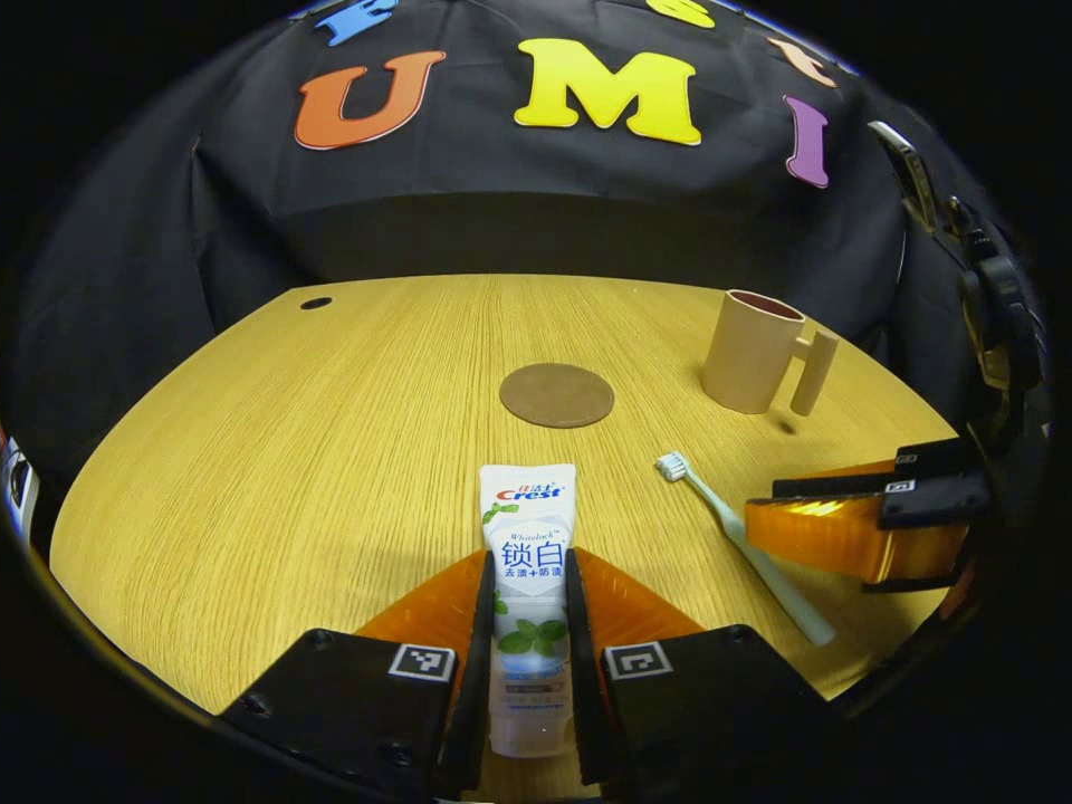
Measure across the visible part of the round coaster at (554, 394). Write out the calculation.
Actual size ≈ 8.9 cm
Edges: (499, 395), (613, 395)
Size in pixels = 613 - 499 = 114 px
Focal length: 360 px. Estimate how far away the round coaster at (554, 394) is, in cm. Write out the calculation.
Distance from the camera = focal length × actual size / size in pixels = 360 × 8.9 / 114 = 28.1 cm
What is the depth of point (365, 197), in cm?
44.2
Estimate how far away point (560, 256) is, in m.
0.562
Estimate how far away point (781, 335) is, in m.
0.215
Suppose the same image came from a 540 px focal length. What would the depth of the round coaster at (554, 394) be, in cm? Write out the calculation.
Distance from the camera = focal length × actual size / size in pixels = 540 × 8.9 / 114 = 42.2 cm
